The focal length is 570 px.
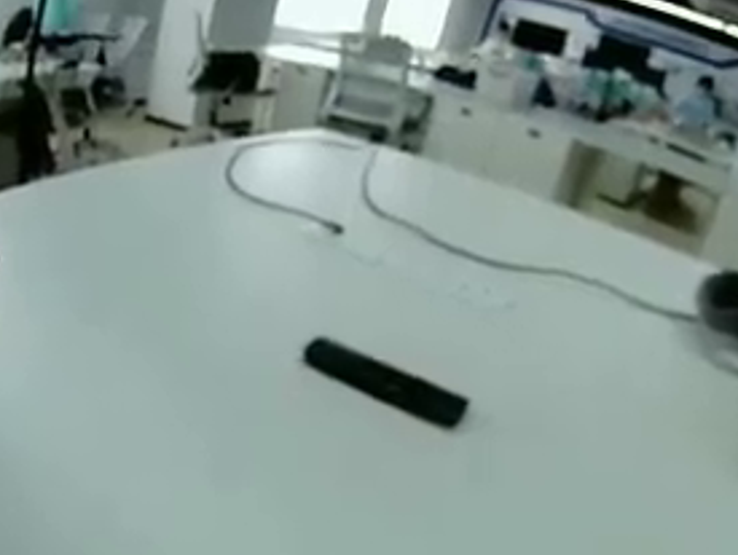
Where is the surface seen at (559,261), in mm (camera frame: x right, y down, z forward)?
(288, -26, 830)

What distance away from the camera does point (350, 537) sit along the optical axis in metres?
0.323

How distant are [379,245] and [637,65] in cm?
482.6

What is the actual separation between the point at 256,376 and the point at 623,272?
638mm

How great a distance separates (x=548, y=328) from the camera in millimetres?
617

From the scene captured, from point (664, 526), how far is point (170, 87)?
168.73 inches

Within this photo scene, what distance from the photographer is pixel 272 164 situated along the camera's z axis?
1.041 meters

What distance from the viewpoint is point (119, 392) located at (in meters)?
0.413

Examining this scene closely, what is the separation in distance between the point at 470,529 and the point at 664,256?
83.6 centimetres

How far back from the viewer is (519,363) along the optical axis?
1.773 ft

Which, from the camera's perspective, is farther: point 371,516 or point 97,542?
point 371,516

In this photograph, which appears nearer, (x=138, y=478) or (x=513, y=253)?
(x=138, y=478)

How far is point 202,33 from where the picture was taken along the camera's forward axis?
3502mm

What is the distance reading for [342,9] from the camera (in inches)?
188.37

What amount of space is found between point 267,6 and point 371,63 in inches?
61.77

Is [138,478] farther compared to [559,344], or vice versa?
[559,344]

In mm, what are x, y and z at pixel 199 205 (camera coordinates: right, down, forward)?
(-250, -105, 801)

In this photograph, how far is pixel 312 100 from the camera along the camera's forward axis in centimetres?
322.1

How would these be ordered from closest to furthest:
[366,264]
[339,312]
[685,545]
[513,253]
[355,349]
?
1. [685,545]
2. [355,349]
3. [339,312]
4. [366,264]
5. [513,253]

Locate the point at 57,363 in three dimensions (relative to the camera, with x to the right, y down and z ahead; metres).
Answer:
(-0.272, 0.062, 0.429)

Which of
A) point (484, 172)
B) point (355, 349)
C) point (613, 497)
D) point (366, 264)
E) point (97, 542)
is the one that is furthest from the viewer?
point (484, 172)

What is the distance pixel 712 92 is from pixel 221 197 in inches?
187.80

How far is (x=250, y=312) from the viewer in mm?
552
